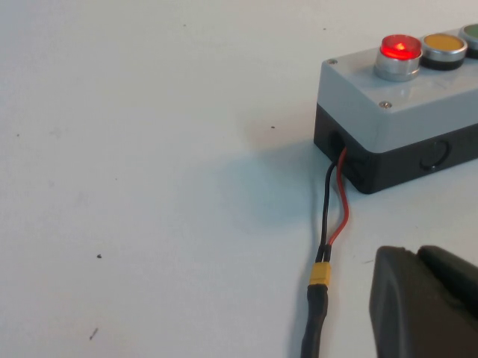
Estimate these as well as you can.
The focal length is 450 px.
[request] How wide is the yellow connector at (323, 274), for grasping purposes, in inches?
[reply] 0.4 inches.
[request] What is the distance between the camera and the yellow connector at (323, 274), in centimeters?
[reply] 24.5 centimeters.
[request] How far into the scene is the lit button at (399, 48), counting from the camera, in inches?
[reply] 10.8 inches.
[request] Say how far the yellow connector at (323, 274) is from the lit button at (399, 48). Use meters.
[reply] 0.142 meters.
